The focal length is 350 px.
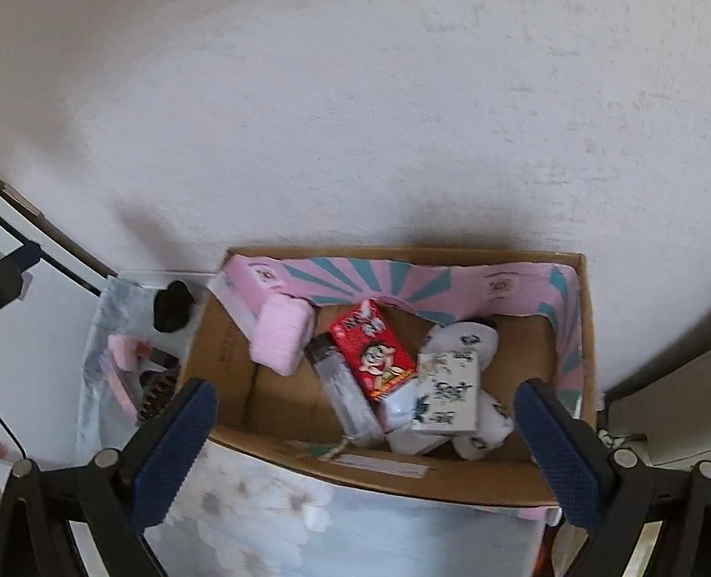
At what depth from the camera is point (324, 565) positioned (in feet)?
0.821

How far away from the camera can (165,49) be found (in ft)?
0.467

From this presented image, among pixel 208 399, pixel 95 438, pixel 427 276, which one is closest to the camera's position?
pixel 208 399

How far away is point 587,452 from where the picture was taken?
64 millimetres

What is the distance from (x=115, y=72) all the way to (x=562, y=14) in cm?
24.9

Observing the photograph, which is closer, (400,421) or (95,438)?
(400,421)

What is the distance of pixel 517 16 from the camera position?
104 mm

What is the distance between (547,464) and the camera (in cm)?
7.6

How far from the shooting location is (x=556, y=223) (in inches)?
8.69

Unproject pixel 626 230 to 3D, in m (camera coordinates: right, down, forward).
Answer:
(0.202, -0.042, 0.203)

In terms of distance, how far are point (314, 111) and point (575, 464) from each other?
20.2 cm

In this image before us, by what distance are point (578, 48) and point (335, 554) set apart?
1.302 feet

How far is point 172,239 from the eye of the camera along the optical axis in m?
0.353

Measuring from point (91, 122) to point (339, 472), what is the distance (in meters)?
0.313

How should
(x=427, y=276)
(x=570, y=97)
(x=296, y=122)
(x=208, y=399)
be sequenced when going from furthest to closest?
(x=427, y=276)
(x=296, y=122)
(x=570, y=97)
(x=208, y=399)

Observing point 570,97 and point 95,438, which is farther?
point 95,438

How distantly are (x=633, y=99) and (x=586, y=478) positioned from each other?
6.86 inches

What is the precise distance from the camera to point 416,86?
156mm

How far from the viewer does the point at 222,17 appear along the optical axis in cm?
12.7

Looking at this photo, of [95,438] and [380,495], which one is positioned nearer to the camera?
[380,495]

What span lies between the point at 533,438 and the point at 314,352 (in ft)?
0.794

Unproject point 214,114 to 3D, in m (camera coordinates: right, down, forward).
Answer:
(-0.090, -0.110, 0.192)

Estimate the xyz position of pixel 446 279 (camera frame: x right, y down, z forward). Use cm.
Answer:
(6.9, -0.7, 26.2)
